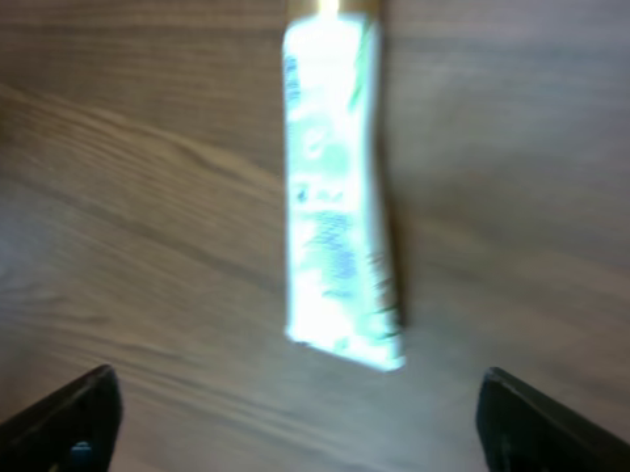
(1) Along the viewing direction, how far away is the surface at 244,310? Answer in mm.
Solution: 299 millimeters.
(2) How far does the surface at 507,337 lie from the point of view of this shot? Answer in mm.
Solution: 247 millimeters.
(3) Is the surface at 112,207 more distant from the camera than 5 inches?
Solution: Yes.
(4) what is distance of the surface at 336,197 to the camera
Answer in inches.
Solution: 9.0 inches.
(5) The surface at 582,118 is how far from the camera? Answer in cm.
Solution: 21.5 centimeters.
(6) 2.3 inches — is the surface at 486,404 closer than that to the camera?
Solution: No.
